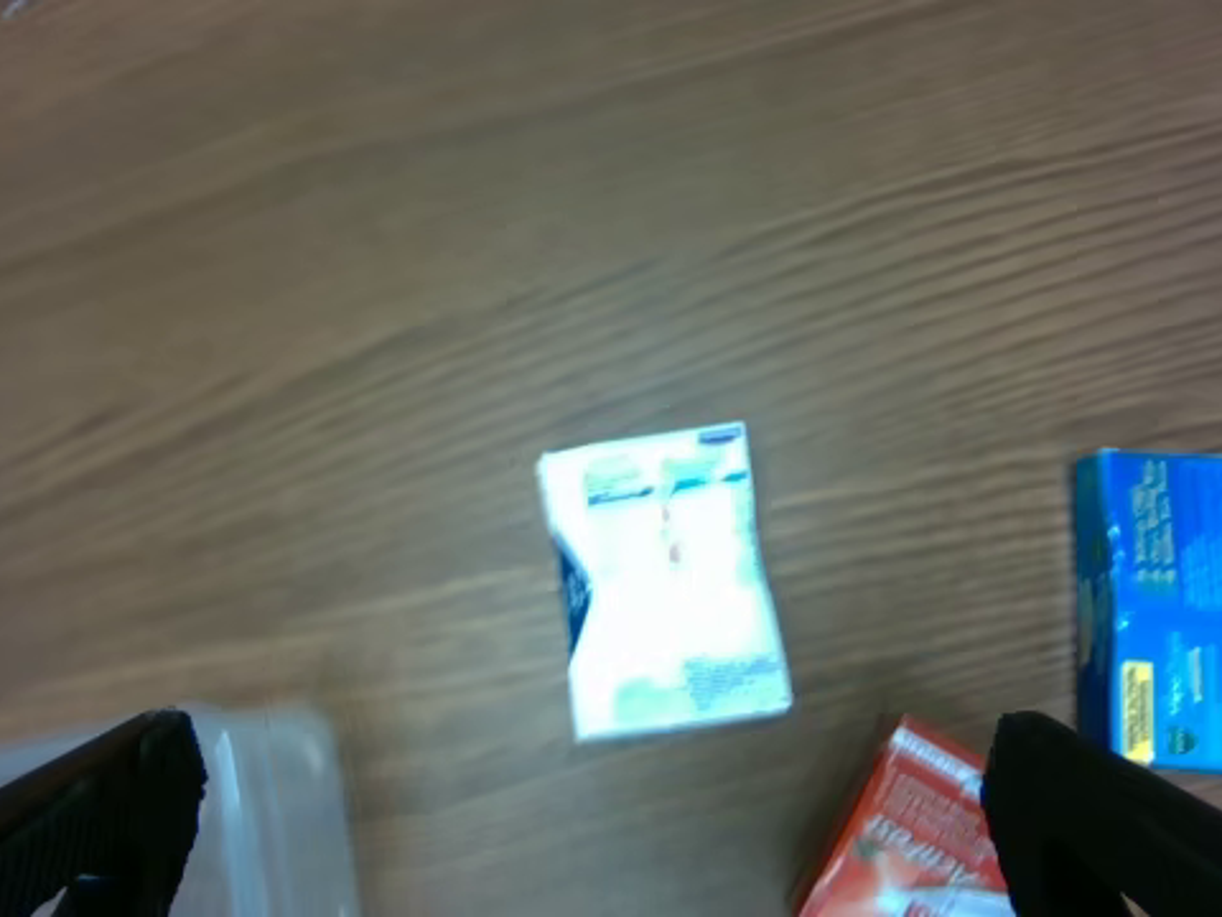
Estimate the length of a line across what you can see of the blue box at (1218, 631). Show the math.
Real size: about 11.2 cm
Endpoints: (1218, 457), (1218, 770)
Apparent size = 770 - 457 = 313 px
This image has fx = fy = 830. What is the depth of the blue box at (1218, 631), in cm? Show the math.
Distance = focal length * real size / apparent size = 830 * 11.2 / 313 = 29.7 cm
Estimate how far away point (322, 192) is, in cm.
40.2
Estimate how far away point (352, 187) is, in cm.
40.1
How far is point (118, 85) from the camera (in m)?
0.429
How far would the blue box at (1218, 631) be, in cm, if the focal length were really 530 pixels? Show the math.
Distance = focal length * real size / apparent size = 530 * 11.2 / 313 = 19.0 cm
